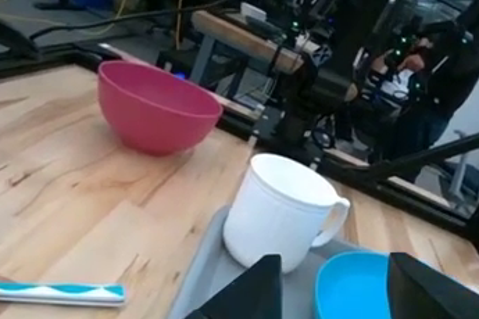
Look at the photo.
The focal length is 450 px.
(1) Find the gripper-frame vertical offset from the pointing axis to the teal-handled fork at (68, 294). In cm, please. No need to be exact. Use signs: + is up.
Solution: -11
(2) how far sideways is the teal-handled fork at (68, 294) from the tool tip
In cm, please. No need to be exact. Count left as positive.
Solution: 16
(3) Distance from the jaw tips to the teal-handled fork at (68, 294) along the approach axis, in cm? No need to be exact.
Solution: 16
